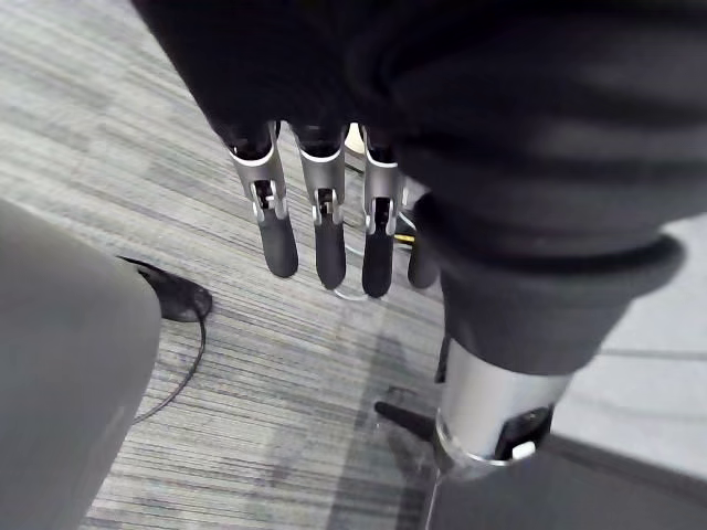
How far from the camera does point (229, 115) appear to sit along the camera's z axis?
70 millimetres

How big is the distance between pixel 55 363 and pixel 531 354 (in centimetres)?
14.9

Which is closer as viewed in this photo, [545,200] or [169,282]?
[545,200]

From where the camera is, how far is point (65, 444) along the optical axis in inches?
4.69

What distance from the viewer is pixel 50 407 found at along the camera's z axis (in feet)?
0.366

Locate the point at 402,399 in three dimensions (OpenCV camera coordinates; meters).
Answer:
(0.081, 0.254, 0.685)

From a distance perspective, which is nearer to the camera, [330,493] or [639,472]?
[639,472]

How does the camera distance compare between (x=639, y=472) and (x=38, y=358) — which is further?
(x=639, y=472)

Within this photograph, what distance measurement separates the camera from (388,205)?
12.2 cm

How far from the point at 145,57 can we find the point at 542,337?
0.751 metres

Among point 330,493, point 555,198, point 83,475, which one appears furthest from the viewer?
point 330,493

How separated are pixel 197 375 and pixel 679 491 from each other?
1.853 feet

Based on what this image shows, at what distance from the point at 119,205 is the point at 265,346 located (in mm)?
314

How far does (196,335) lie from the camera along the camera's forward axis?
0.530 meters

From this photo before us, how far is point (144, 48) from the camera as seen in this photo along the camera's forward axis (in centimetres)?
56.8

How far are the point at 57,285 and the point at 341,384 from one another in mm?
552

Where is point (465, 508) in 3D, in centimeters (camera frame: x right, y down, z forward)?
(11.2, 25.4, 36.5)

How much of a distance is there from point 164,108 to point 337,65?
2.161 feet

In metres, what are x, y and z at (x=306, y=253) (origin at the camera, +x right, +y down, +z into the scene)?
(-0.109, -0.043, 0.634)

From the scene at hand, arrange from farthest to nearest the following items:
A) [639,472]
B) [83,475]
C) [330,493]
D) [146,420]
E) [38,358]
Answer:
[330,493], [146,420], [639,472], [83,475], [38,358]

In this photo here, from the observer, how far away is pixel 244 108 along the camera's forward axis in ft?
0.221

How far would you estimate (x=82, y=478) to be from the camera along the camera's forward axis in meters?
0.131

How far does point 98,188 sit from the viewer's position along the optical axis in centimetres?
50.6
